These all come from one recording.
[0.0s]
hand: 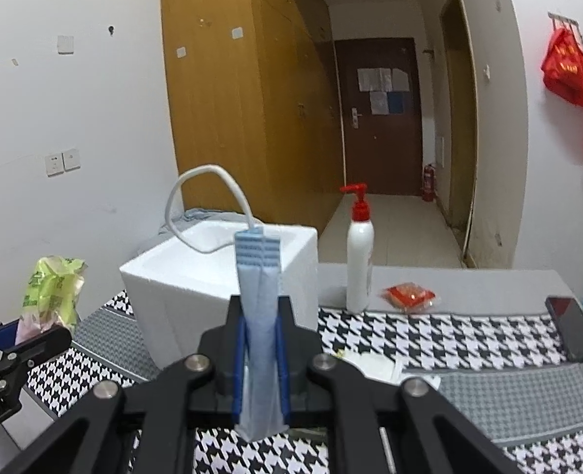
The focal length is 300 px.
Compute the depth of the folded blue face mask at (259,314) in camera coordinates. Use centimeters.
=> 10.3
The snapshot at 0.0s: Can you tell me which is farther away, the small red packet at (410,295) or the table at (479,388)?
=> small red packet
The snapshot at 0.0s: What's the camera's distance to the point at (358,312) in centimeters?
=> 46.3
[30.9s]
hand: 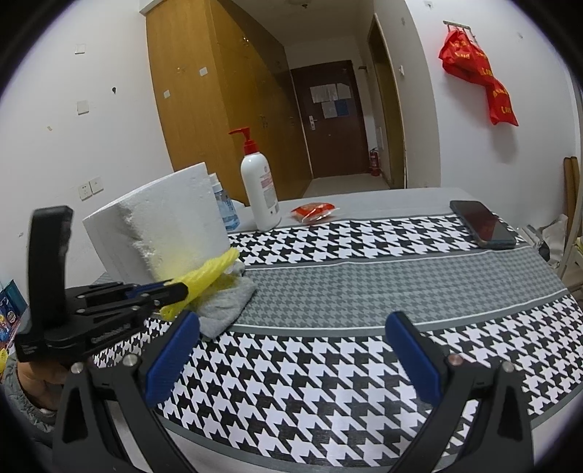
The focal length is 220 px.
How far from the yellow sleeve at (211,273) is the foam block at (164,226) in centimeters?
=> 9.3
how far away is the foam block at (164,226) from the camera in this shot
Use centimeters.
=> 25.1
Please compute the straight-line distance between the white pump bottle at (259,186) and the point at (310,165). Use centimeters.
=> 363.0
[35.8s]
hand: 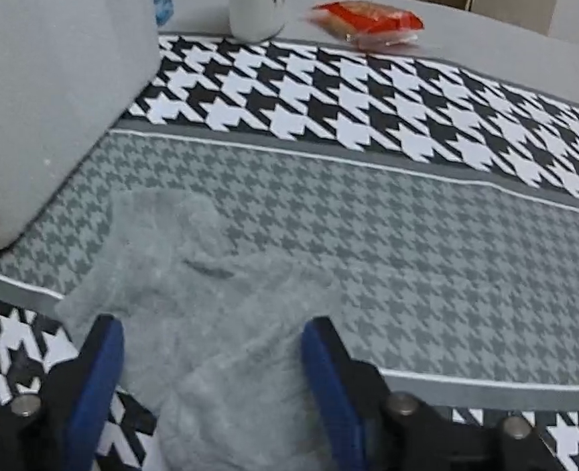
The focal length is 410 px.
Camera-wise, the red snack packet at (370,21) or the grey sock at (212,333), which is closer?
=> grey sock
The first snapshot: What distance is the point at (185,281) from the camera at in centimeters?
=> 26.9
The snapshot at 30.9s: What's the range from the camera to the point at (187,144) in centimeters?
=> 139.2
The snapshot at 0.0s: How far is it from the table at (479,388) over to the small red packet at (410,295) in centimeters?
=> 20.1
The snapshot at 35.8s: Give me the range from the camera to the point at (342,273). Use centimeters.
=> 16.0
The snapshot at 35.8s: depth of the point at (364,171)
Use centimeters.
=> 19.8
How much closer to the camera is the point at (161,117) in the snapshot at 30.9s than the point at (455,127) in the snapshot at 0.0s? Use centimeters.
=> 101.6
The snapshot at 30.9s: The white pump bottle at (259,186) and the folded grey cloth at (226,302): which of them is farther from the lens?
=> white pump bottle
